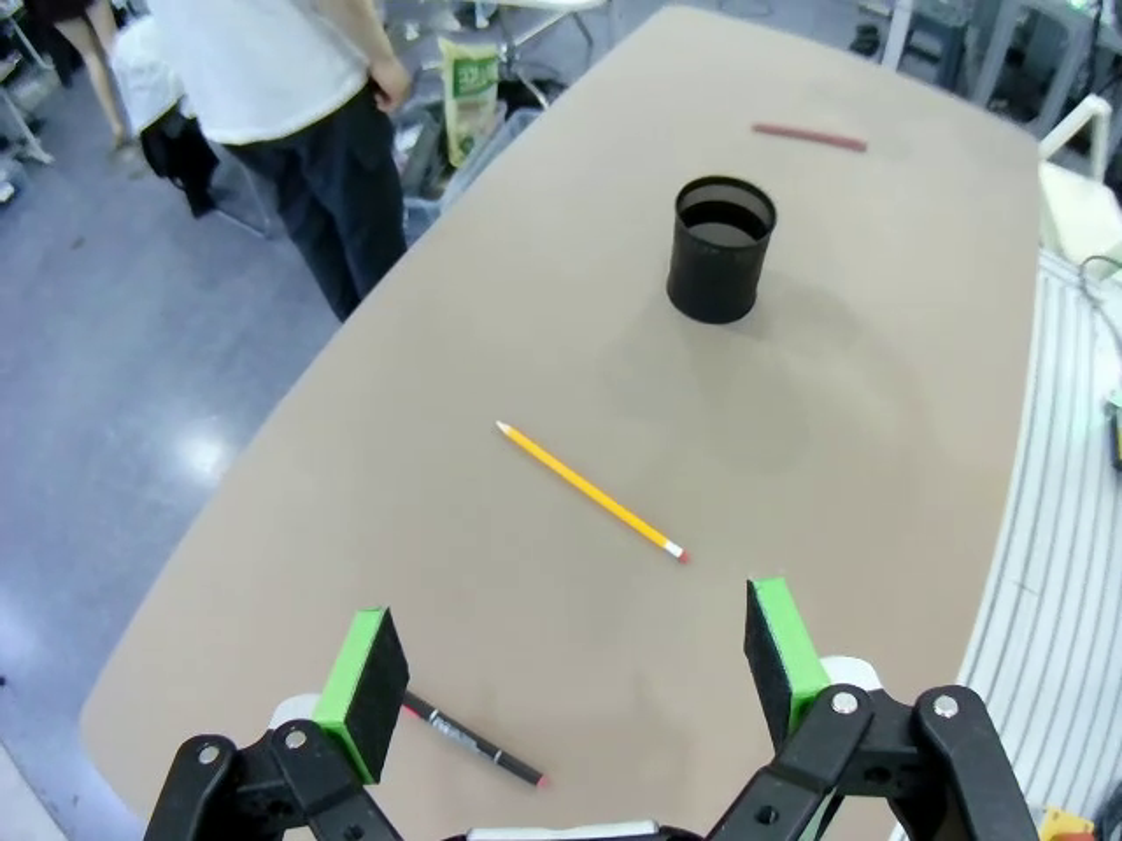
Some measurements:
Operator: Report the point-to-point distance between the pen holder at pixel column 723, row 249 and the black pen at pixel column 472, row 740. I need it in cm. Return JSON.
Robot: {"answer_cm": 39.7}
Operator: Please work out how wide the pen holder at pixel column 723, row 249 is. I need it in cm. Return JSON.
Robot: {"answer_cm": 7.4}
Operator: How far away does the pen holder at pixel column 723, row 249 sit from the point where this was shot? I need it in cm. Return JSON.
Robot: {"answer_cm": 45.8}
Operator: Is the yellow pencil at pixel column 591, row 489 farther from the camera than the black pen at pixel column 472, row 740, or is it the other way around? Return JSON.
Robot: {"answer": "yellow pencil"}
